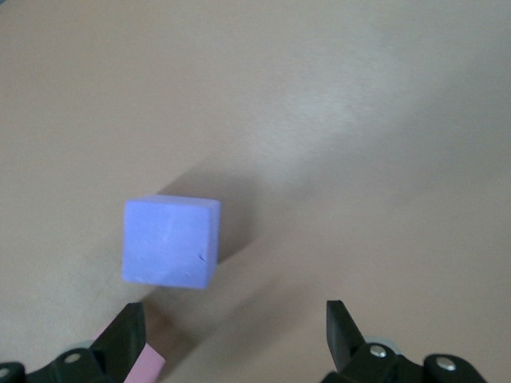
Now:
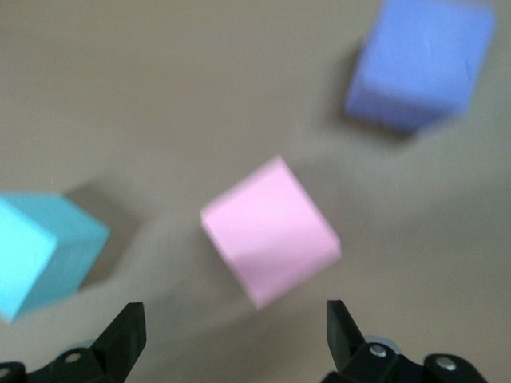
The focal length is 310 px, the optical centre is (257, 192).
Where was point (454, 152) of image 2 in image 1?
[248, 283]
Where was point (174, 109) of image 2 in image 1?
[12, 289]
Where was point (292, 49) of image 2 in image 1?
[99, 222]
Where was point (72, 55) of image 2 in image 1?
out of view
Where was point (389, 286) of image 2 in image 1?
out of view
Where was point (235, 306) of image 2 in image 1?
out of view
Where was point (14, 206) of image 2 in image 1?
out of view
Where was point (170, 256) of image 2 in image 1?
out of view
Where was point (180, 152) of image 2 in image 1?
[27, 324]
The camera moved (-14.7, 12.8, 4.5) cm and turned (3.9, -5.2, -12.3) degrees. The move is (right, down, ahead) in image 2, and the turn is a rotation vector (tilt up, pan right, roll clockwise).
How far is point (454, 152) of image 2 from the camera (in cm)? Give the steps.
Same point in image 1: (248, 283)
Lens distortion: small
With the camera's turn undone = (248, 283) rotated by (-3.9, 5.2, 12.3) degrees = (254, 305)
Parallax in x = 254 - 454 = -200 px
Pixels from centre = 254 - 257 = -3 px
Depth = (focal length × move right - pixels from centre × move ahead) / parallax = (310 × (-14.7) - (-3) × 4.5) / (-200) = (-4557 - (-13.5)) / (-200) = -4543.5 / (-200) = 22.7 cm
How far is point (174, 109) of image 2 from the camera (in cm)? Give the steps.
Same point in image 1: (12, 289)
Lens distortion: small
With the camera's turn undone = (12, 289) rotated by (-3.9, 5.2, 12.3) degrees = (35, 256)
Parallax in y = 256 - 109 = 147 px
Pixels from centre = 256 - 192 = 64 px
Depth = (focal length × move down - pixels from centre × move ahead) / parallax = (310 × 12.8 - 64 × 4.5) / 147 = (3968 - 288) / 147 = 3680 / 147 = 25.0 cm
